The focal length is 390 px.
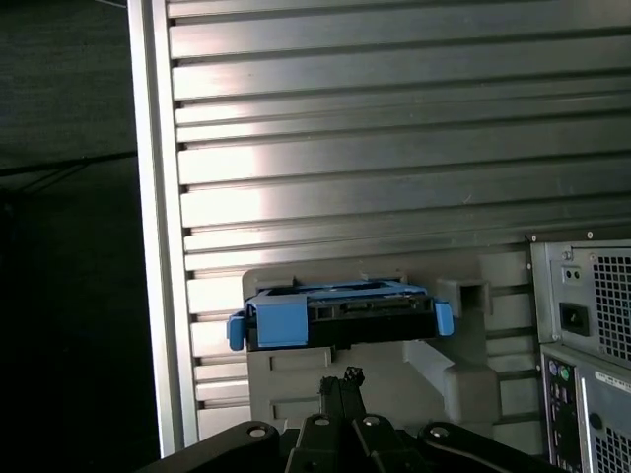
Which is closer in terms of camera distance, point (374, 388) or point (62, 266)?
point (374, 388)

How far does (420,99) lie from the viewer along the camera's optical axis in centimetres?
36.7

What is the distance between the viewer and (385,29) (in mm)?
367

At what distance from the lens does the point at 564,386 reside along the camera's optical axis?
32.2cm

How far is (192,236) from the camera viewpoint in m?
0.361

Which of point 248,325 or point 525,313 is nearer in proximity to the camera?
point 248,325

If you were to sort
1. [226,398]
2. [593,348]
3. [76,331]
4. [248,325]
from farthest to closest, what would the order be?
1. [76,331]
2. [226,398]
3. [593,348]
4. [248,325]

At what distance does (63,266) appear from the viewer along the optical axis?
1175mm

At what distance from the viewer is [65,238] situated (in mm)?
1177

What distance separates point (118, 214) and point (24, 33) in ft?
2.102

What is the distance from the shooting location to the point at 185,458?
0.298 feet

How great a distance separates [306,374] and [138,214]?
1.010 meters

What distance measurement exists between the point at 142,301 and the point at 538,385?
3.605 feet

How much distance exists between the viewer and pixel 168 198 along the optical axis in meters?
0.361

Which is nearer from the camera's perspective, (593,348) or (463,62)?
(593,348)

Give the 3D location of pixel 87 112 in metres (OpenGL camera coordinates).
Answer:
(-0.705, 0.396, -1.192)

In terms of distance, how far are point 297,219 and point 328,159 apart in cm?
6.3

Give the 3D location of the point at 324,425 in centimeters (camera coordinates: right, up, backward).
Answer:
(0.3, -5.2, -11.0)

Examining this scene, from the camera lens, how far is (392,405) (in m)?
0.351

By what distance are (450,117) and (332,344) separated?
26.3 centimetres

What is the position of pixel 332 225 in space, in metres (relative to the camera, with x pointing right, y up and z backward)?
(0.016, 0.015, -0.362)

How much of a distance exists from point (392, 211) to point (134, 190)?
3.403 feet

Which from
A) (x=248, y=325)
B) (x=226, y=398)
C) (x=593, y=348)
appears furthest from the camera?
(x=226, y=398)
